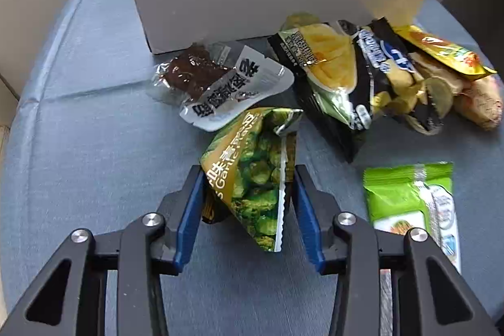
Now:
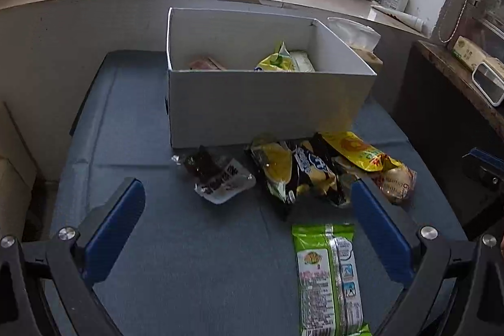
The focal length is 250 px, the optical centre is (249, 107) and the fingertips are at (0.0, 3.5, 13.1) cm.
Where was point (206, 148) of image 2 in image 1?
[203, 45]
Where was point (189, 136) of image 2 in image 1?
[176, 33]
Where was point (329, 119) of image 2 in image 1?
[383, 7]
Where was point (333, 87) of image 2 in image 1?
out of view
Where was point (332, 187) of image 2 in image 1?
[421, 99]
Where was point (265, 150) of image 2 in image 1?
[306, 36]
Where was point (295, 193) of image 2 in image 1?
[369, 110]
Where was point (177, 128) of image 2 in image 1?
[150, 18]
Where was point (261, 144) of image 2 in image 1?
[298, 25]
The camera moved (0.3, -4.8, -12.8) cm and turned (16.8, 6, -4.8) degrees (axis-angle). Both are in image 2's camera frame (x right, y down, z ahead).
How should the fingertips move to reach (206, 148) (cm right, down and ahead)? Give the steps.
In image 1: (203, 45)
Lens distortion: small
With the camera's turn undone = (203, 45) rotated by (-16.8, -6, 4.8) degrees = (179, 114)
Disparity in y = 114 - 148 = -34 px
Pixels from centre = 114 - 107 = 7 px
Depth = (focal length * move down - pixels from centre * move ahead) / disparity = (250 * (-4.8) - 7 * (-12.8)) / (-34) = (-1200 - (-89.6)) / (-34) = -1110.4 / (-34) = 32.7 cm
Right of the camera ~ -5.8 cm
Down from the camera ~ 5.5 cm
Offset = (right, down, depth) - fingertips = (-5.8, 5.5, 32.7) - (0.0, 3.5, 13.1) = (-5.8, 2.0, 19.6) cm
Is that point where the fingertips would close? no
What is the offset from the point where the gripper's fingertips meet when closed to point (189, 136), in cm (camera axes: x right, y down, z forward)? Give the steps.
In image 1: (176, 33)
Lens distortion: too large to triangulate
Depth by eye ~ 30.9 cm
Right of the camera ~ -7.6 cm
Down from the camera ~ 3.7 cm
Offset = (right, down, depth) - fingertips = (-7.6, 3.7, 30.9) - (0.0, 3.5, 13.1) = (-7.6, 0.2, 17.8) cm
Is that point where the fingertips would close? no
